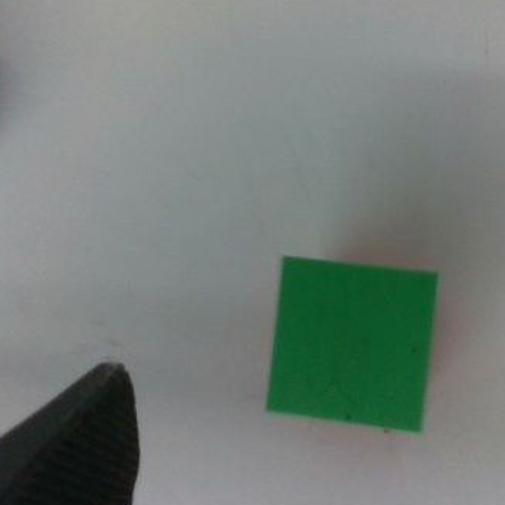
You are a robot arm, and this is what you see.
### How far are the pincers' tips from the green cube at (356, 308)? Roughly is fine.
10cm

